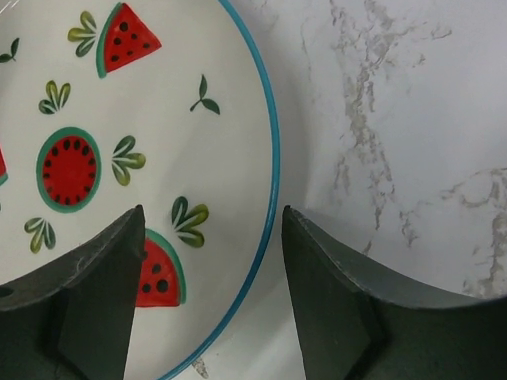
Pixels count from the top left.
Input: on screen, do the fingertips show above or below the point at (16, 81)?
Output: below
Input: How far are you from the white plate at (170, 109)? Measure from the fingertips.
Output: about 5.3 cm
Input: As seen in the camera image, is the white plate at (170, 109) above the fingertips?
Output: yes
